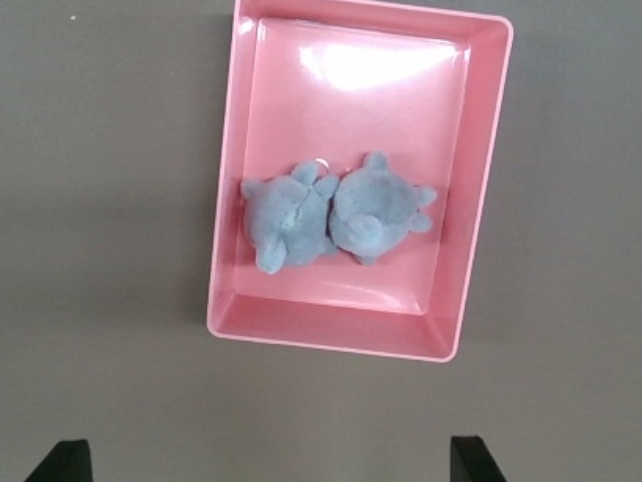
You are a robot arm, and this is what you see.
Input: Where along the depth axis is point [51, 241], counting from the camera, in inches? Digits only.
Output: 26
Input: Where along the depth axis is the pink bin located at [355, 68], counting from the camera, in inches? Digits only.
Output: 24
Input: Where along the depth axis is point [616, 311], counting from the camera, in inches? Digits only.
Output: 27
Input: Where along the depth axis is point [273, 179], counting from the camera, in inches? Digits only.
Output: 24
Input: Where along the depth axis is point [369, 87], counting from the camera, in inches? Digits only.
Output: 25
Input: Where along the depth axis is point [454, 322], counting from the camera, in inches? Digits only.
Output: 24
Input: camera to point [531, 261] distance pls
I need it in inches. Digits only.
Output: 26
